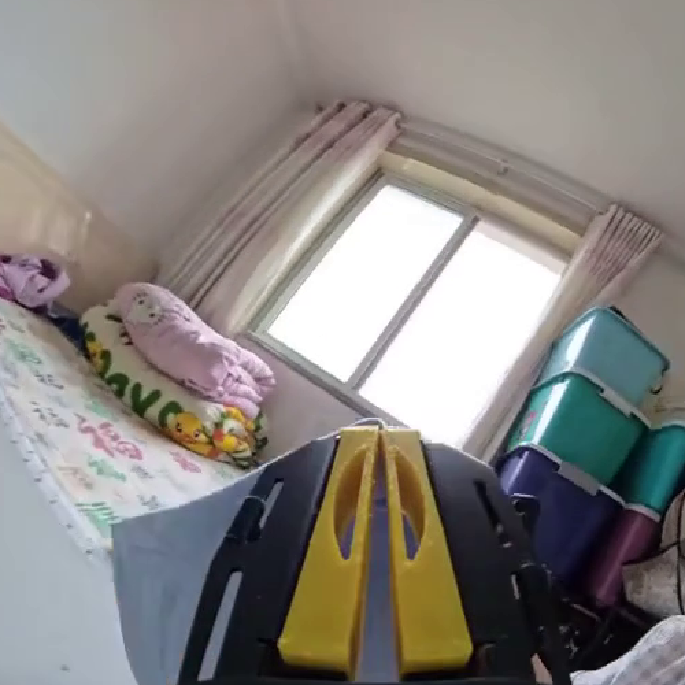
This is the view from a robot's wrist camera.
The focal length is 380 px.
**Question:** Checking: how far is the point at (x=515, y=267) from my camera right now? Give it in feet. Roughly is fine. Digits only.
**Answer:** 8

**Question:** Checking: how far is the point at (x=304, y=382) from my camera right now? Give it in feet. Roughly is fine. Digits only.
**Answer:** 8

**Question:** Checking: how far is the point at (x=328, y=336) from my camera right now? Give it in feet. Roughly is fine. Digits only.
**Answer:** 9

**Question:** Checking: how far is the point at (x=287, y=369) from my camera right now? Give it in feet. Roughly is fine. Digits only.
**Answer:** 8

**Question:** Checking: how far is the point at (x=306, y=388) from my camera right now? Give it in feet. Roughly is fine. Digits only.
**Answer:** 8

**Question:** Checking: how far is the point at (x=511, y=191) from my camera right now? Give it in feet. Roughly is fine. Digits only.
**Answer:** 8

**Question:** Less than 0.09 feet from the camera: is that where the point at (x=273, y=589) is?
**Answer:** No.

